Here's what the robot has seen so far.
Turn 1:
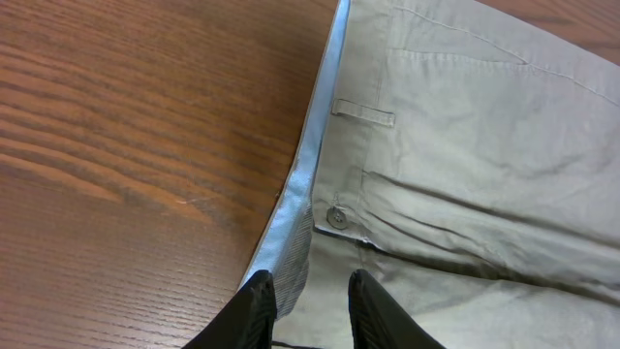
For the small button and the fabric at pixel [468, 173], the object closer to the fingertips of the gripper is the small button.
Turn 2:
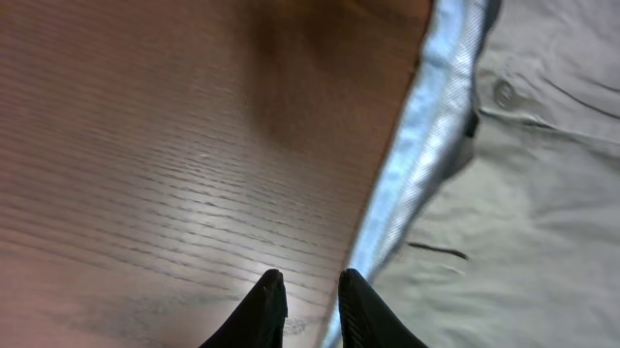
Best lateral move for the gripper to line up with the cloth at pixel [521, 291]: right.
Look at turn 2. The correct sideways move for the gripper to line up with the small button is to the right.
